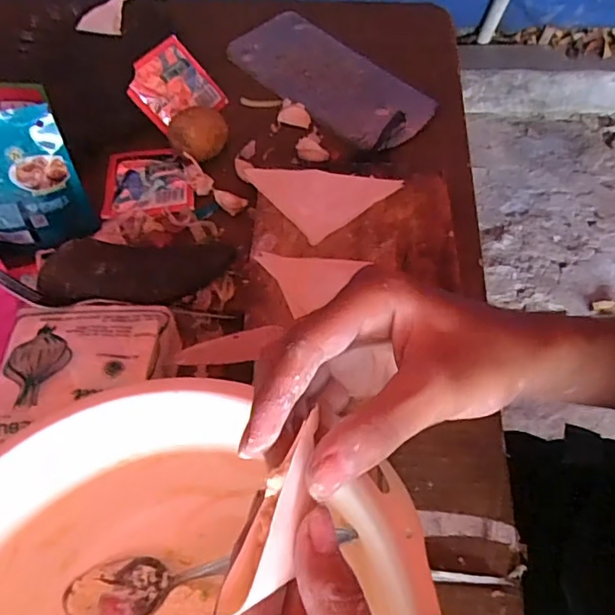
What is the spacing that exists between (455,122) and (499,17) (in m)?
1.28

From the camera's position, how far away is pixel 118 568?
1.136 feet

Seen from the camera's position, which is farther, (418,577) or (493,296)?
(493,296)

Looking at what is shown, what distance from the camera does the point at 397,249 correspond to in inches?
17.15

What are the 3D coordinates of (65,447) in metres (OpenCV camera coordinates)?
(-0.125, 0.072, 0.299)

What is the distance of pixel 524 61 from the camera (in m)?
1.54

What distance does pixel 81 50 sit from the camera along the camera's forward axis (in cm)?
62.0

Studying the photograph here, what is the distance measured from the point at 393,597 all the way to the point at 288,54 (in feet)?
1.75

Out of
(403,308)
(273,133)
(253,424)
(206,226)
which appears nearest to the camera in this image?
(253,424)

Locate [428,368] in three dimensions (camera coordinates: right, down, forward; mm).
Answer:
(46, 23, 205)

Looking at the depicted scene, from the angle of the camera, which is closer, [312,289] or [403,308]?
[403,308]

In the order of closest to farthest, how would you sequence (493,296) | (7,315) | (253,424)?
(253,424), (7,315), (493,296)

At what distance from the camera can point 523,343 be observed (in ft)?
0.75

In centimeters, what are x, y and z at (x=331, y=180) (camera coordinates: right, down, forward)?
(2.2, -11.1, 47.2)

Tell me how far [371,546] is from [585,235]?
4.464 ft

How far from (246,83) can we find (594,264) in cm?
112.2

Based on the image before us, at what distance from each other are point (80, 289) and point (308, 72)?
33.3 centimetres

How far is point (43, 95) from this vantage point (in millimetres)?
460

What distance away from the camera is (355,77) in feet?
1.83

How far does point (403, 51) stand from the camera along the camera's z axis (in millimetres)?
594

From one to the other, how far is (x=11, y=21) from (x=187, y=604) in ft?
2.09

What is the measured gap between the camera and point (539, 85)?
1548mm
